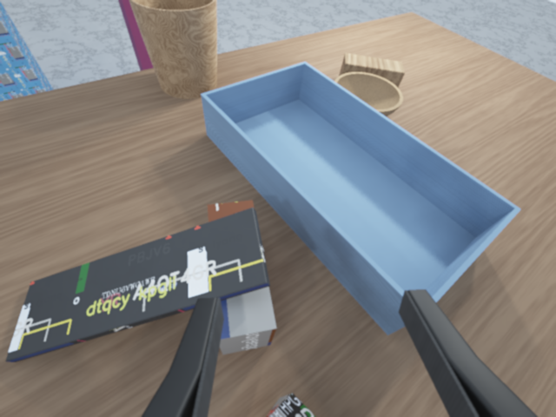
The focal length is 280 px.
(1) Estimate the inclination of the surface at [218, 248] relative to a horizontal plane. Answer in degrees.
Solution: 21
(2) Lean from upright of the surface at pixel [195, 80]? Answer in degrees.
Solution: 5
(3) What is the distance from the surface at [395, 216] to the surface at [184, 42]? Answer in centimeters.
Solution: 28
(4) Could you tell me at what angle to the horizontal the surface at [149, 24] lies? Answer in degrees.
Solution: 85
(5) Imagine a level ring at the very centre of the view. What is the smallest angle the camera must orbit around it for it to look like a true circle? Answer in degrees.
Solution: 36
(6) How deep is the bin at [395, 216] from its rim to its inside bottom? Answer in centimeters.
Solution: 5
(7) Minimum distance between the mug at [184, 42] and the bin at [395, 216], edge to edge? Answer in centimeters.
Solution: 6
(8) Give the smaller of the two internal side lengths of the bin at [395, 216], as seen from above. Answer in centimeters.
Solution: 13
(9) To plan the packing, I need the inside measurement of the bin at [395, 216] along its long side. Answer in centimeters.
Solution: 25
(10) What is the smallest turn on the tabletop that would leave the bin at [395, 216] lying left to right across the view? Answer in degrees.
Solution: 52
